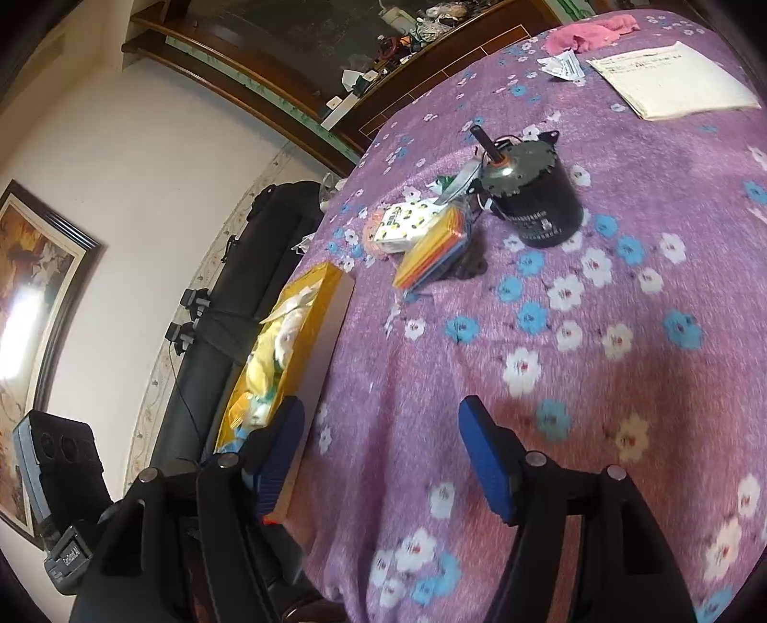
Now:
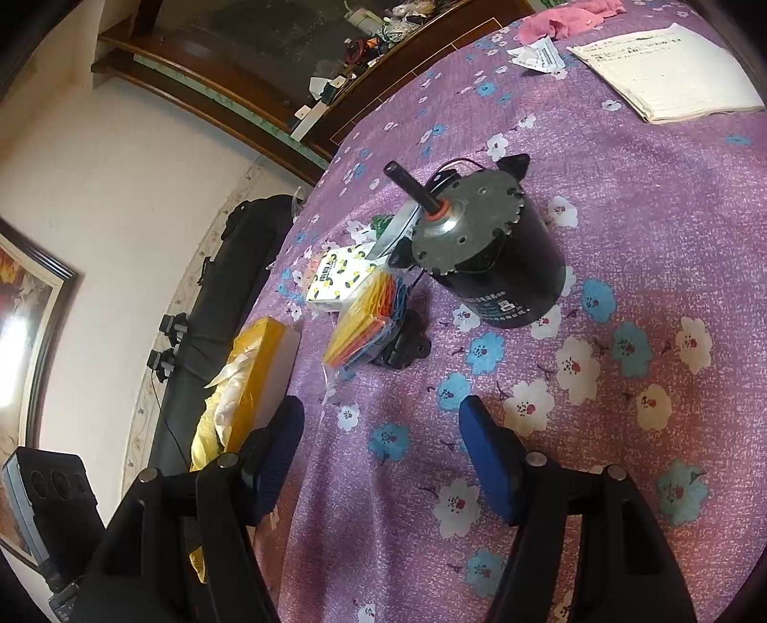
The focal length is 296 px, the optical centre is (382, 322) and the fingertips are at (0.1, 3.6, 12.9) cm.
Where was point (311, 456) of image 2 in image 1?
[376, 367]
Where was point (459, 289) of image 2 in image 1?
[516, 210]
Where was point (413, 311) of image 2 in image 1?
[474, 239]
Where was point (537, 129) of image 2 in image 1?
[561, 122]
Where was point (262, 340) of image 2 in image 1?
[323, 280]
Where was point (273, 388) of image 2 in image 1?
[330, 324]
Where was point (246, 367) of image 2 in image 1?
[308, 301]
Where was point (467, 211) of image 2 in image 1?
[520, 163]
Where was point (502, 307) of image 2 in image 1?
[543, 225]
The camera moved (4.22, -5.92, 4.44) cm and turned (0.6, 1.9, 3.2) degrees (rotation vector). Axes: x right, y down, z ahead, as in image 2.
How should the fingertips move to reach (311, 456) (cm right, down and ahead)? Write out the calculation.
Match in image 1: (376, 367)
Lens distortion: too large to triangulate
Estimated depth ~ 20.6 cm
Right of the camera ~ -5.4 cm
Down from the camera ~ 10.3 cm
From the fingertips = (right, down, depth) - fingertips = (-5.4, 10.3, 20.6) - (0.1, 3.6, 12.9) = (-5.5, 6.7, 7.7) cm
If I closed now, would that point be between the fingertips? no
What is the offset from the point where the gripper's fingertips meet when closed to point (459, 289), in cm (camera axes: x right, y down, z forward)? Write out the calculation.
Match in image 1: (516, 210)
Lens distortion: too large to triangulate
Estimated depth ~ 11.6 cm
Right of the camera = (x - centre x) * depth / focal length = (459 - 382) * 11.6 / 296 = 3.0 cm
Down from the camera = (y - centre y) * depth / focal length = (289 - 322) * 11.6 / 296 = -1.3 cm
From the fingertips = (right, down, depth) - fingertips = (3.0, -1.3, 11.6) - (0.1, 3.6, 12.9) = (2.9, -4.9, -1.3) cm
If I closed now, would that point be between the fingertips? no
